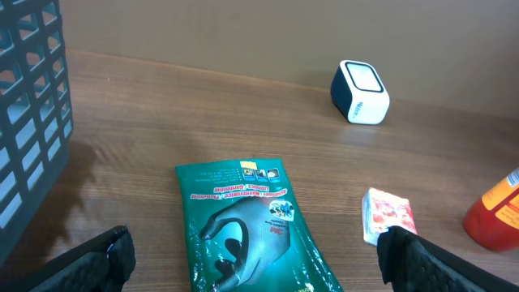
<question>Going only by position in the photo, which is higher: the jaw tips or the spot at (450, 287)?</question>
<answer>the jaw tips</answer>
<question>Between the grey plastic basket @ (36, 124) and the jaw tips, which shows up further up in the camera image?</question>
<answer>the grey plastic basket @ (36, 124)</answer>
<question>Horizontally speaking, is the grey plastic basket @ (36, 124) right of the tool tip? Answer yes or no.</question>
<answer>no</answer>
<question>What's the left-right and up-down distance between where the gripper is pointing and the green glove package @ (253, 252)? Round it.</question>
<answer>left 0 inches / down 5 inches</answer>
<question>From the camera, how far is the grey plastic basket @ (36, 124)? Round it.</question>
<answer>8 inches</answer>
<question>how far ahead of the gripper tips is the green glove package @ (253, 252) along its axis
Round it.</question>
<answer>4 inches</answer>
